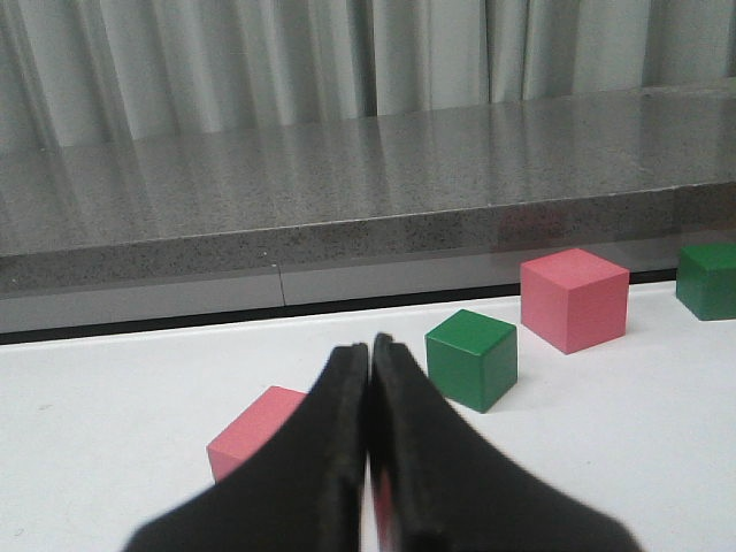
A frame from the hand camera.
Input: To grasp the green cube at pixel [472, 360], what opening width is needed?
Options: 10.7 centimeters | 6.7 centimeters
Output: 6.7 centimeters
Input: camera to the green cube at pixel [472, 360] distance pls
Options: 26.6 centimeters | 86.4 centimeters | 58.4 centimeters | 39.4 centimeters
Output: 39.4 centimeters
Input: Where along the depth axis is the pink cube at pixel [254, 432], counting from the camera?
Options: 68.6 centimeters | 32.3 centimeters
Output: 32.3 centimeters
